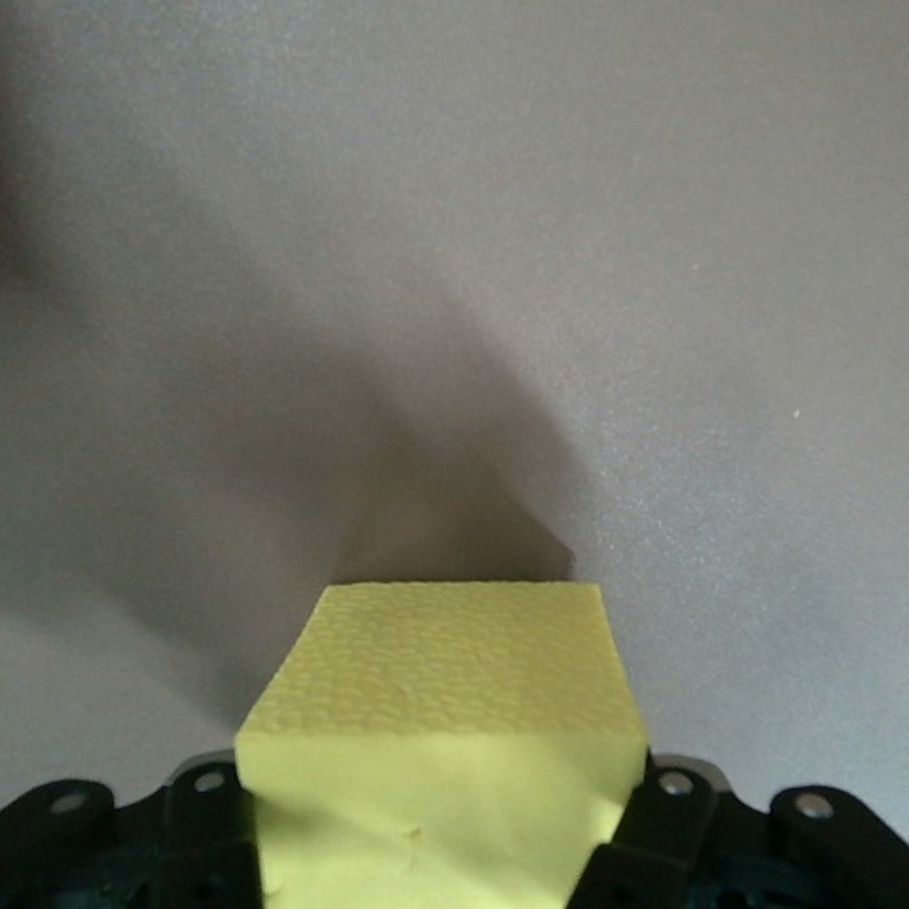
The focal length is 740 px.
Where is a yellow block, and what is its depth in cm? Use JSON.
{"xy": [444, 747], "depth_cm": 10.4}
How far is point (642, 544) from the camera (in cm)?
17.0
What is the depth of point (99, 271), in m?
0.137
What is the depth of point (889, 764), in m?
0.202
